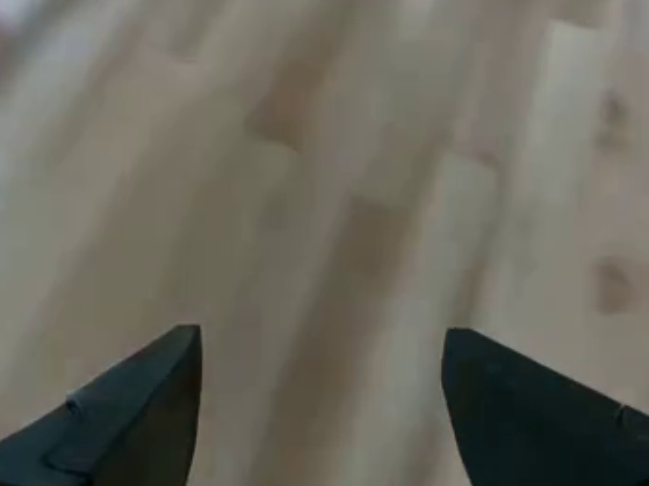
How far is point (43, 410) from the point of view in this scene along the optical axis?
0.945 ft

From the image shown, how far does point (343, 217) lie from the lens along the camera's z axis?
0.351 meters

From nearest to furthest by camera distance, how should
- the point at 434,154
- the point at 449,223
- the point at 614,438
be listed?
1. the point at 614,438
2. the point at 449,223
3. the point at 434,154

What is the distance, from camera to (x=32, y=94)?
15.17 inches

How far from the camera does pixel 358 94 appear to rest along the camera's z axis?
15.67 inches

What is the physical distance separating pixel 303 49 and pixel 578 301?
237mm

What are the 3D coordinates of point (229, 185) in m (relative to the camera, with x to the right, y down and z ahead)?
(-0.057, -0.034, 0.358)

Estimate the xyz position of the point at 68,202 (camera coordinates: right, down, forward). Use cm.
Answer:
(-15.1, -2.4, 34.7)

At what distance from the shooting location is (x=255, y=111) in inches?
15.24

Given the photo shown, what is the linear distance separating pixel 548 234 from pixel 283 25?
22.8cm

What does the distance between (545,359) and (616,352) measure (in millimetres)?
37

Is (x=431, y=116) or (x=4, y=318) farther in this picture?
(x=431, y=116)

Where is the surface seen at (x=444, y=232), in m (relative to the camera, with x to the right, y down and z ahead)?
(0.067, -0.006, 0.349)

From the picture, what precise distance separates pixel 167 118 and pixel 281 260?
0.413 ft

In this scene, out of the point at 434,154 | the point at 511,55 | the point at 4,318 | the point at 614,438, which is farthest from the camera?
the point at 511,55

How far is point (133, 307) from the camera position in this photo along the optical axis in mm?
317

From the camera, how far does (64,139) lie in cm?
37.0

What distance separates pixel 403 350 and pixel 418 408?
30 mm

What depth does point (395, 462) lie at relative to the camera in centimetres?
28.6

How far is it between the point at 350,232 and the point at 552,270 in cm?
11.2

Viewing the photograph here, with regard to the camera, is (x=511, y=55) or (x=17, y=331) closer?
(x=17, y=331)

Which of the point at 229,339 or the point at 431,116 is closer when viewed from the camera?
the point at 229,339

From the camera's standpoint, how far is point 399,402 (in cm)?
30.0
